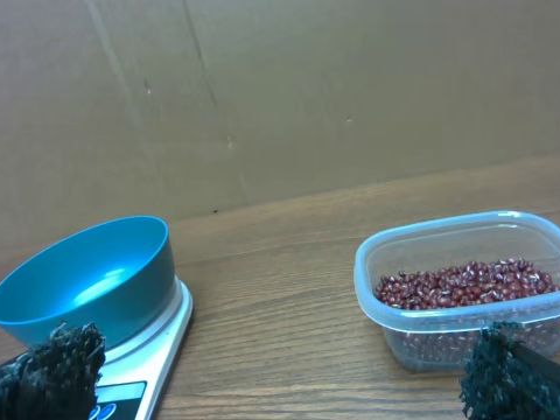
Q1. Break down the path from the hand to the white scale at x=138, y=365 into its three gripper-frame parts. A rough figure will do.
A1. 14 centimeters left, 19 centimeters down and 17 centimeters forward from the fingertips.

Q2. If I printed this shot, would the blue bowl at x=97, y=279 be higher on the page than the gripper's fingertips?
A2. Yes.

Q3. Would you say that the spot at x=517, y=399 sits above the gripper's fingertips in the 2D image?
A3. No.

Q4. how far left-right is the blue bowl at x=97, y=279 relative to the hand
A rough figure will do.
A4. Something like 22 centimeters left.

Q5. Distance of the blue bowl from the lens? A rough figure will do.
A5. Roughly 43 centimeters.

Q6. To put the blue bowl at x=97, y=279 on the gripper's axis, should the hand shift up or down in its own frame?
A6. For pointing at the blue bowl at x=97, y=279, the required vertical shift in the tool frame is down.

